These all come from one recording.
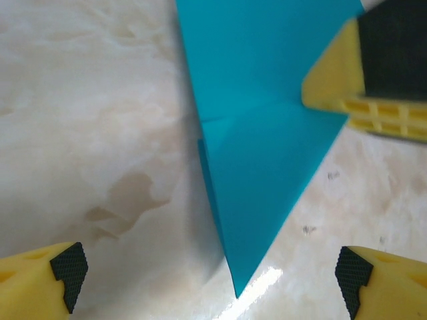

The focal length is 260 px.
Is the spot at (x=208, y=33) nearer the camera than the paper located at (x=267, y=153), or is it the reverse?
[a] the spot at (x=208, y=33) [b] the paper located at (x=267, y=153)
[b]
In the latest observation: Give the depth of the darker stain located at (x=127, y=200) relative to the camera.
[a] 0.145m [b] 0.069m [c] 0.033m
[a]
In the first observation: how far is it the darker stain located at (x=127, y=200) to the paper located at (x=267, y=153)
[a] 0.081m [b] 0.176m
[a]
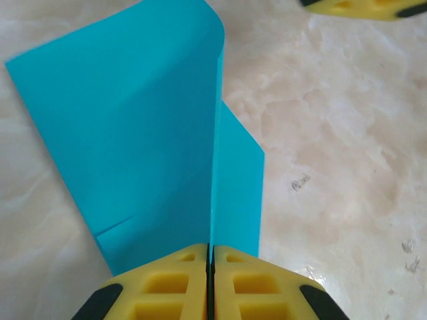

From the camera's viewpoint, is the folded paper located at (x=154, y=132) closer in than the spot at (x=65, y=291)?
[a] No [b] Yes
[a]
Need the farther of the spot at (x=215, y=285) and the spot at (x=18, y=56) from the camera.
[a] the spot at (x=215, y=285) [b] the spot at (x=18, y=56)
[b]
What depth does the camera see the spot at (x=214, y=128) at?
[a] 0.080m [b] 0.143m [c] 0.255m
[b]
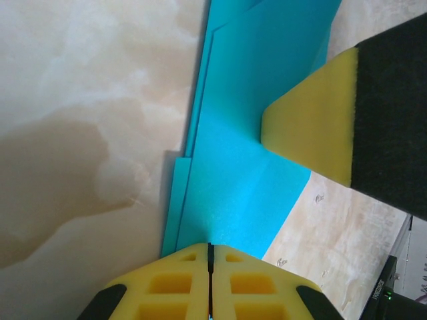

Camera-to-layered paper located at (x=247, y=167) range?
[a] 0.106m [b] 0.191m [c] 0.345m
[a]
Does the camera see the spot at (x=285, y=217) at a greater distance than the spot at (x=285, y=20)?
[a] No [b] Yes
[b]
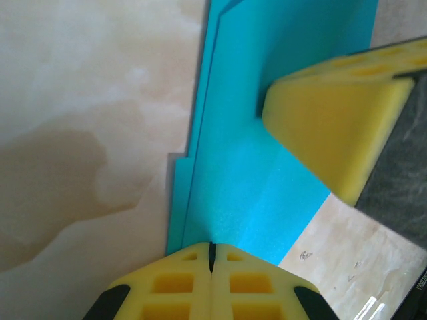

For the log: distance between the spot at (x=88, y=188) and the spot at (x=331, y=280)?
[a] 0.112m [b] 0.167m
[b]
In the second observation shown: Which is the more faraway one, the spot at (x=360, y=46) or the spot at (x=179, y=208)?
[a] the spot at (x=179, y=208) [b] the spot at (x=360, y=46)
[b]
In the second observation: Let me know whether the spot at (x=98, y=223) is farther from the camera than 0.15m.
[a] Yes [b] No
[b]
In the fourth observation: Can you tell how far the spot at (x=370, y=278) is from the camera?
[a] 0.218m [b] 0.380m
[a]
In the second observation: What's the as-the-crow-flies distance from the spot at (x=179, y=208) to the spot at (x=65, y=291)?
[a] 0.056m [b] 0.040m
[a]
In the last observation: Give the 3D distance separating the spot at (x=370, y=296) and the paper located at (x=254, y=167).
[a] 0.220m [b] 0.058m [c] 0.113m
[a]
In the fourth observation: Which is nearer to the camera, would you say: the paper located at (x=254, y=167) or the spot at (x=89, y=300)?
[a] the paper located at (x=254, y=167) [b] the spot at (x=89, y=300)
[b]
